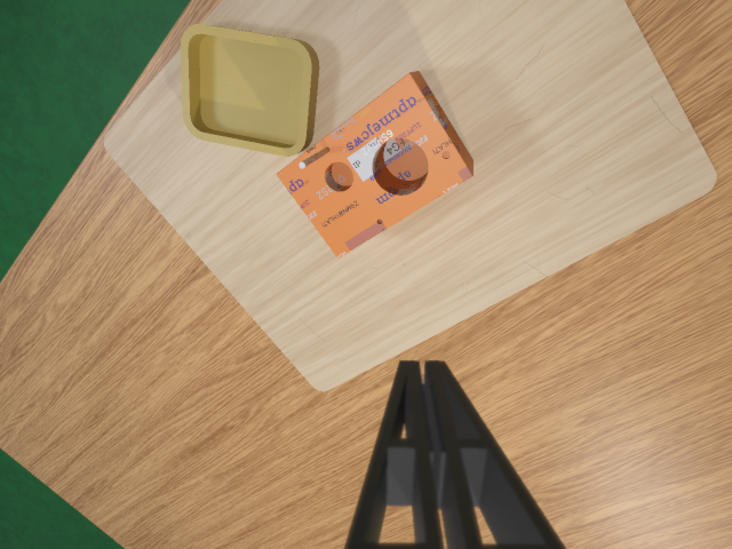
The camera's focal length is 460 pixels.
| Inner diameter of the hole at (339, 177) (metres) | 0.024 m |
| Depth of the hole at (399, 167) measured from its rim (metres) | 0.051 m |
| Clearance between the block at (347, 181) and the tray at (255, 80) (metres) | 0.005 m |
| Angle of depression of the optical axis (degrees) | 62° |
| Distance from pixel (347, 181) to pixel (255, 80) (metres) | 0.128 m |
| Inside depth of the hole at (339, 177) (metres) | 0.020 m |
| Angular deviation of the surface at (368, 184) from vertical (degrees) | 89° |
